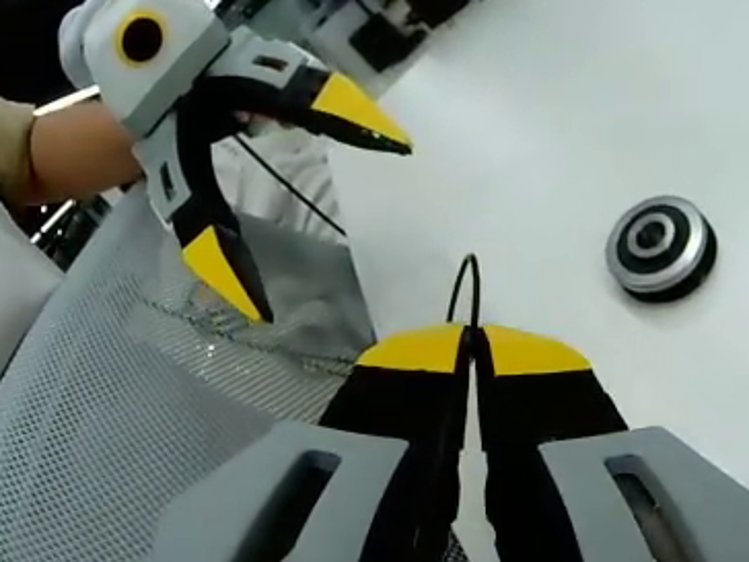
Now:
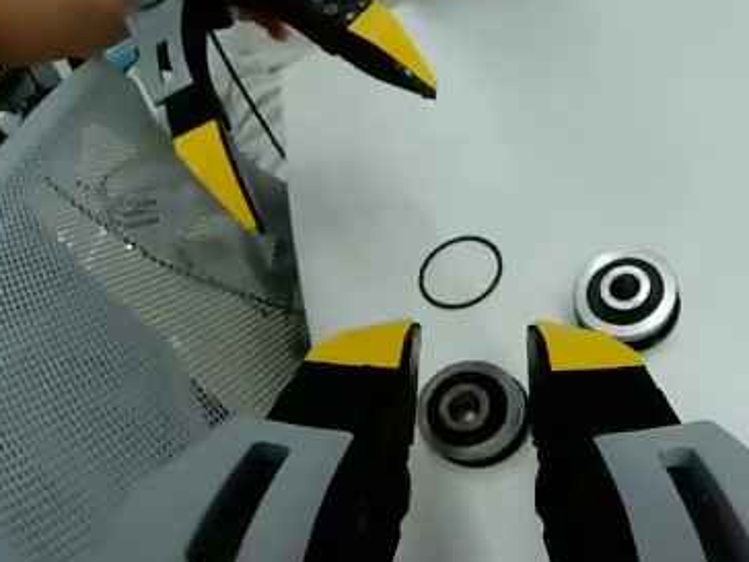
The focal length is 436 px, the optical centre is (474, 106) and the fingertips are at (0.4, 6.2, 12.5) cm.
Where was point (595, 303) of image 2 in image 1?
[626, 258]
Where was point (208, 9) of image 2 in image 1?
[205, 122]
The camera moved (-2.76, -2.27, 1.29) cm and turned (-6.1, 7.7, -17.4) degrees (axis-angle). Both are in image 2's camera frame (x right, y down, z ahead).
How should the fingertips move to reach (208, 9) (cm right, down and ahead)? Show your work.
Match in image 1: (205, 122)
Lens distortion: too large to triangulate
Estimated depth ≈ 19.7 cm
Right of the camera ≈ -14.1 cm
Down from the camera ≈ -5.2 cm
Offset = (right, down, depth) - fingertips = (-14.1, -5.2, 19.7) - (0.4, 6.2, 12.5) = (-14.5, -11.4, 7.2) cm
Between the fingers? no
